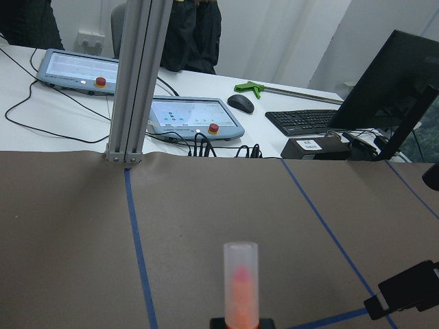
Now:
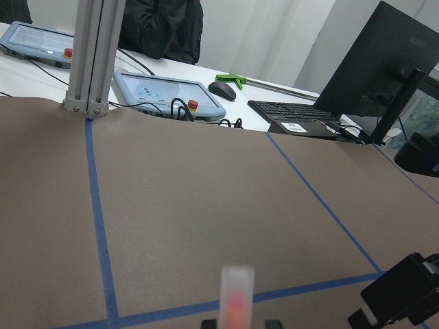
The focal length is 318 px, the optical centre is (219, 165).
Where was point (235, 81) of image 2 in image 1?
[253, 89]
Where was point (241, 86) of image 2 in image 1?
[259, 94]
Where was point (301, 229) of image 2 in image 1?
[310, 265]
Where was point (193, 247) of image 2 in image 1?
[219, 292]
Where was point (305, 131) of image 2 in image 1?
[320, 148]
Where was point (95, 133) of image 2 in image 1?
[132, 183]
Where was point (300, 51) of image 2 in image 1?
[319, 44]
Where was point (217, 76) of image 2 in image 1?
[236, 86]
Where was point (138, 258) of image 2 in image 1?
[176, 305]
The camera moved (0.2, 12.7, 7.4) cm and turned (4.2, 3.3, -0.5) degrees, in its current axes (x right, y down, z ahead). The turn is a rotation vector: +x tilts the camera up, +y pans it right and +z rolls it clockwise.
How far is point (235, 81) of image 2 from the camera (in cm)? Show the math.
Match in image 1: (253, 89)
Lens distortion: small
Corrected for the turn = (253, 89) rotated by (-4.2, -3.3, 0.5) degrees = (235, 114)
Shift in y = 114 - 81 = 33 px
Pixels from centre = 114 - 165 = -51 px
Depth = (focal length * move down - pixels from centre * move ahead) / shift = (318 * 12.7 - (-51) * 7.4) / 33 = (4038.6 - (-377.4)) / 33 = 4416 / 33 = 133.8 cm
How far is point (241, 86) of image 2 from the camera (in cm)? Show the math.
Match in image 1: (259, 94)
Lens distortion: small
Corrected for the turn = (259, 94) rotated by (-4.2, -3.3, 0.5) degrees = (241, 119)
Shift in y = 119 - 86 = 33 px
Pixels from centre = 119 - 165 = -46 px
Depth = (focal length * move down - pixels from centre * move ahead) / shift = (318 * 12.7 - (-46) * 7.4) / 33 = (4038.6 - (-340.4)) / 33 = 4379 / 33 = 132.7 cm
